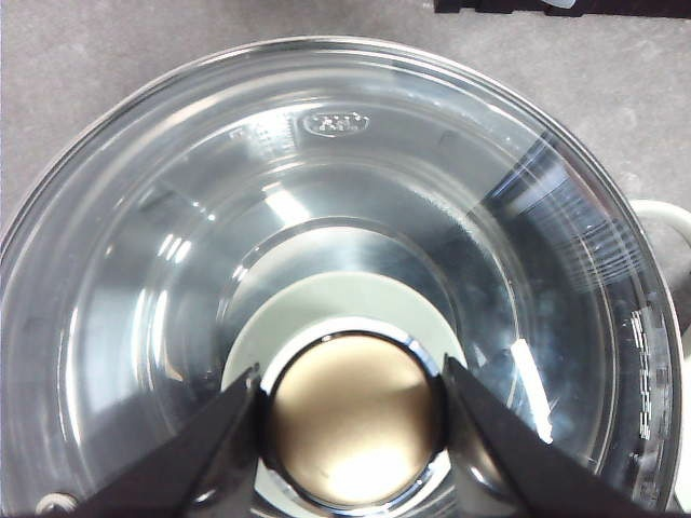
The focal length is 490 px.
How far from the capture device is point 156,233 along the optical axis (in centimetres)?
18.6

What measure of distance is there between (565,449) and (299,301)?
0.420 ft

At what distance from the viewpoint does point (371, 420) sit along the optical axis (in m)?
0.096

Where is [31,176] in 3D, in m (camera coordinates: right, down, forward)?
(-0.202, -0.051, 0.304)

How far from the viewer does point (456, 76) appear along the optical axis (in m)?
0.170

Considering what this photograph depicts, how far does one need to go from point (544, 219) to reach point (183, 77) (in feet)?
0.455

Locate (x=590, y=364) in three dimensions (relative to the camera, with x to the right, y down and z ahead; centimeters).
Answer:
(9.0, 4.1, 19.2)

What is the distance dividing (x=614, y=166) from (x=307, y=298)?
0.264 meters

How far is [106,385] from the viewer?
182 millimetres

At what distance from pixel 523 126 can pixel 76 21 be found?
0.958 feet

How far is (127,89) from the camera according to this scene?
30.9cm

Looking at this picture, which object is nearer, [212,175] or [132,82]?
[212,175]

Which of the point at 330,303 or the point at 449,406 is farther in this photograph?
the point at 330,303

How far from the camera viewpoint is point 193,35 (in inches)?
12.31

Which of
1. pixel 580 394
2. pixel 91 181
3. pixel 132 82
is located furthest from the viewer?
pixel 132 82

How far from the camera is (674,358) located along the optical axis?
6.71 inches

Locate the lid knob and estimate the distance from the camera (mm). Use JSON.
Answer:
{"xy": [351, 422], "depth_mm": 96}

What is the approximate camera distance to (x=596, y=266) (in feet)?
0.598
